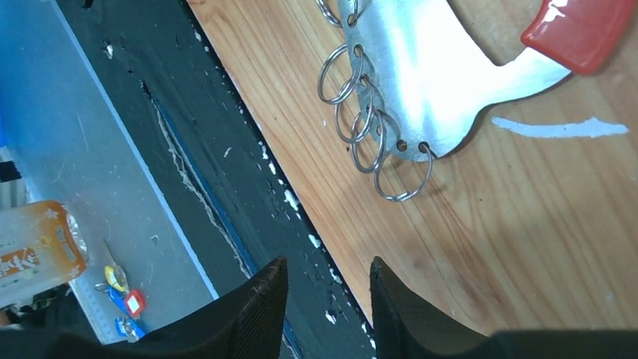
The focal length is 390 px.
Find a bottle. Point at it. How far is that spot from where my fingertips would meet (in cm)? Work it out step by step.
Where the fingertips would meet: pixel (328, 263), depth ≈ 14.9 cm
Bottle: pixel (27, 250), depth ≈ 40.6 cm
Forward = object depth - fingertip depth = 40.6 - 14.9 = 25.7 cm
Right of the fingertips ≈ -33.1 cm
Down from the fingertips ≈ 2.1 cm
Straight-line distance = √(forward² + right² + down²) = √(25.7² + (-33.1)² + 2.1²) = 42.0 cm
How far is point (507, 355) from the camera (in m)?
0.032
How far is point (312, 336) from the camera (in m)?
0.216
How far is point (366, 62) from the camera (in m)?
0.134
